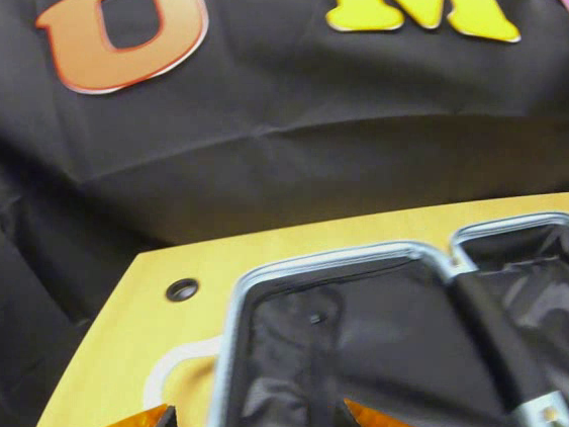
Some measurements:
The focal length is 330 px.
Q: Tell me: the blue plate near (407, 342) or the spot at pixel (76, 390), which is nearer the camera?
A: Not in frame.
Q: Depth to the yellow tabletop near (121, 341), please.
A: 31.2 cm.
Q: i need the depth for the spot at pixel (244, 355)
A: 23.5 cm.
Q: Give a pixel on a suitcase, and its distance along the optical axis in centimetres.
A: (424, 361), 19.9 cm
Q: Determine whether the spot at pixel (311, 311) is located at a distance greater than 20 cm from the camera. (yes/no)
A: Yes.
